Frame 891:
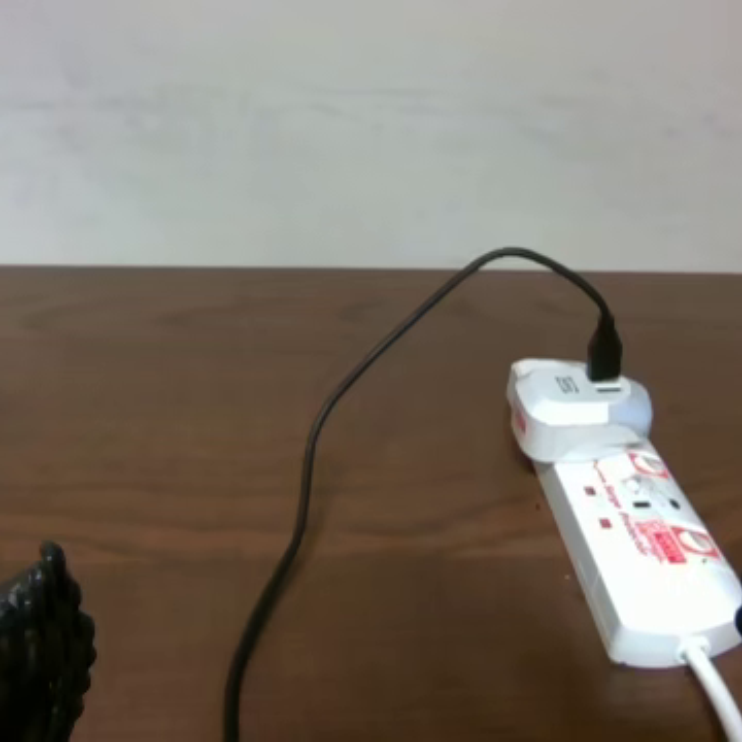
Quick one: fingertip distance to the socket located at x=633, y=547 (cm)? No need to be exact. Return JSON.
{"answer_cm": 23}
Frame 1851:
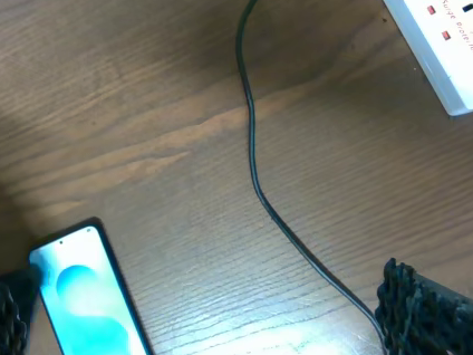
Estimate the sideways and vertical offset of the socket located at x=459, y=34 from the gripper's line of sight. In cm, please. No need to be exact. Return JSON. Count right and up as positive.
{"right_cm": 20, "up_cm": 6}
